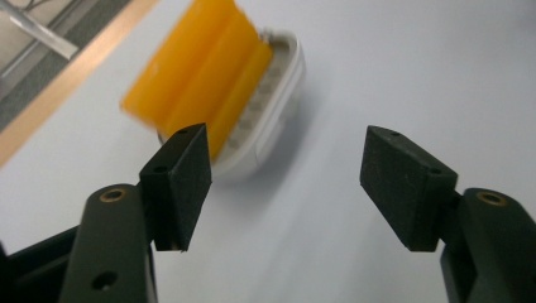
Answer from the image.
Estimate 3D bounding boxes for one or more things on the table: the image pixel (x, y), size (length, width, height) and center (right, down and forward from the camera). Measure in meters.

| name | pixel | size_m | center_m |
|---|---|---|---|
| white plastic dish | [273, 102] | [0.126, 0.043, 0.047] | [-0.001, -0.029, 0.222] |

